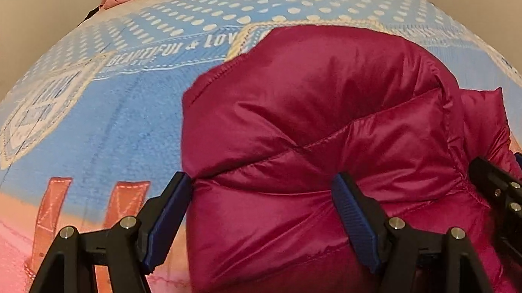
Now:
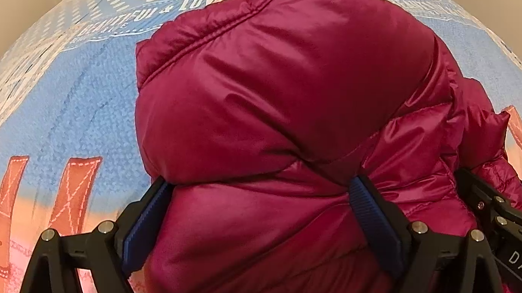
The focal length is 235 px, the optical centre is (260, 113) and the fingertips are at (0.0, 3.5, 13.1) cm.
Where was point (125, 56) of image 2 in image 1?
[159, 90]
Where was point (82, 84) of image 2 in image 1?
[121, 115]
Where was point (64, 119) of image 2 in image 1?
[107, 147]
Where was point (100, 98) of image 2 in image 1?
[141, 129]
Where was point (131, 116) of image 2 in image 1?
[174, 146]
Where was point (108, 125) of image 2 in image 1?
[152, 154]
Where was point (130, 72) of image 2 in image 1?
[167, 106]
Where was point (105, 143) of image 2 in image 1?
[152, 169]
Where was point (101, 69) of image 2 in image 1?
[137, 102]
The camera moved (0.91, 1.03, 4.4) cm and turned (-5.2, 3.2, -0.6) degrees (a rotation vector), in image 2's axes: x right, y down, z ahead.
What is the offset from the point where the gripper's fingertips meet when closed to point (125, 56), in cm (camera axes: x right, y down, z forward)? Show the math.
Match in image 1: (159, 90)
Lens distortion: too large to triangulate
Estimated depth ≈ 24.4 cm
Right of the camera ≈ -16.3 cm
Down from the camera ≈ -6.9 cm
Offset = (right, down, depth) - fingertips = (-16.3, -6.9, 24.4) - (0.0, 3.5, 13.1) = (-16.3, -10.4, 11.3) cm
Between the fingers? no
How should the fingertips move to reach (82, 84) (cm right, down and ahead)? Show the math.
Match in image 1: (121, 115)
Lens distortion: too large to triangulate
Estimated depth ≈ 21.5 cm
Right of the camera ≈ -20.7 cm
Down from the camera ≈ -3.3 cm
Offset = (right, down, depth) - fingertips = (-20.7, -3.3, 21.5) - (0.0, 3.5, 13.1) = (-20.7, -6.8, 8.4) cm
Between the fingers? no
